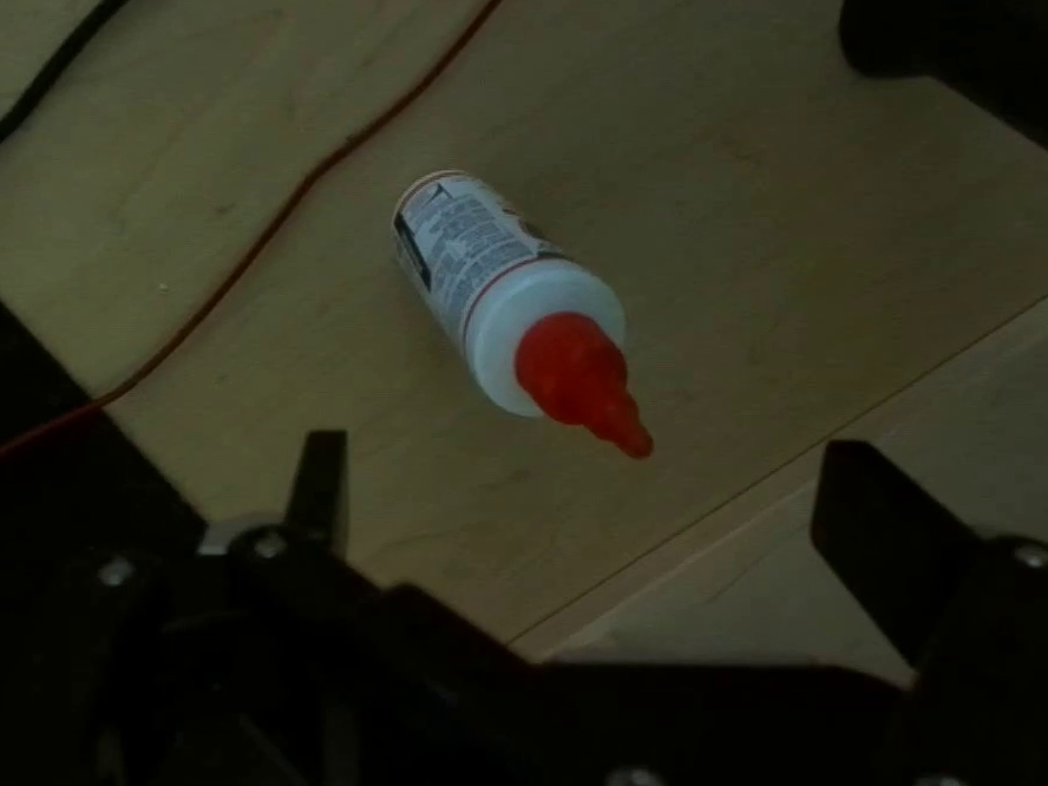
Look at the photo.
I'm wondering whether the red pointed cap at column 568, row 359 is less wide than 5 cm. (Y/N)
Y
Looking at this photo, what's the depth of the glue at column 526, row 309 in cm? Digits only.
20.4
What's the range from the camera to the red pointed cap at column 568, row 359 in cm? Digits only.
19.5
